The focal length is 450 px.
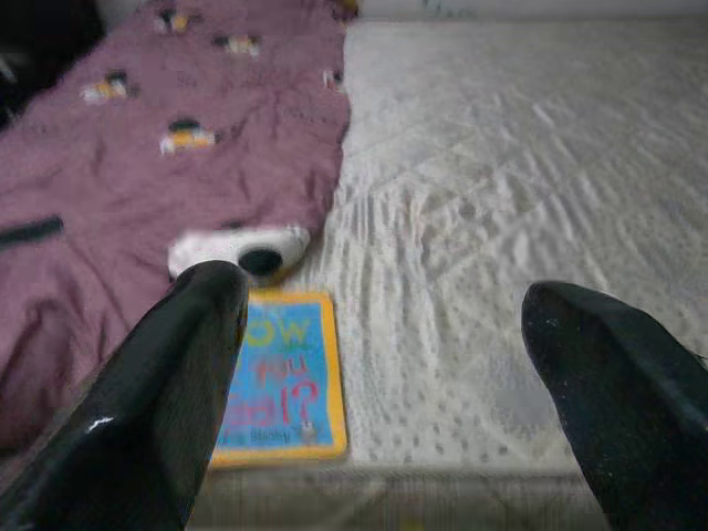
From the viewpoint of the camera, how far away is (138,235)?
0.55m

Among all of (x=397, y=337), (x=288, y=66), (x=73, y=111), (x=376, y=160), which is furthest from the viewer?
(x=288, y=66)

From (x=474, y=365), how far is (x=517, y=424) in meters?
0.07

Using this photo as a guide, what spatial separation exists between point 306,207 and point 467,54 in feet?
2.53

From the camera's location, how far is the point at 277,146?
0.73 m

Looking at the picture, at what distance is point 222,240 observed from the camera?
50.5 centimetres

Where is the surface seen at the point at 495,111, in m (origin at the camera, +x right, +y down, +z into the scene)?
(0.268, -0.299, 0.868)

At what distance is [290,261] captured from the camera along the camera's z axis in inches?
20.56

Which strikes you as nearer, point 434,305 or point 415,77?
point 434,305

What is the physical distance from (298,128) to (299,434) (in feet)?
1.81

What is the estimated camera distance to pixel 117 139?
76.8 cm

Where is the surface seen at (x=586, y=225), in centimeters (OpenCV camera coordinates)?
(30.9, -5.5, 60.1)

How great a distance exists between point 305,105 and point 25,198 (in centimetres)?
47.9

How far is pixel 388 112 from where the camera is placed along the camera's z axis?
86.6cm

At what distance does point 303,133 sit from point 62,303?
0.48m

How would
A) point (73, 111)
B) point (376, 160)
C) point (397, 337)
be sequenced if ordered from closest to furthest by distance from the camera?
point (397, 337) < point (376, 160) < point (73, 111)

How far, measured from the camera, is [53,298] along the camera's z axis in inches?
16.12

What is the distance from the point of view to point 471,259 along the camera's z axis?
1.822ft

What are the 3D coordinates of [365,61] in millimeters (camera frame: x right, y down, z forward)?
(22, -489, 1075)

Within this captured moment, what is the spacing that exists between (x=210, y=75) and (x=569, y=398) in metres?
1.03

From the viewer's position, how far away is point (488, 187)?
2.208ft

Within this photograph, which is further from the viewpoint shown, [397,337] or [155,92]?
[155,92]

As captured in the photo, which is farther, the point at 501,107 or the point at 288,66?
the point at 288,66
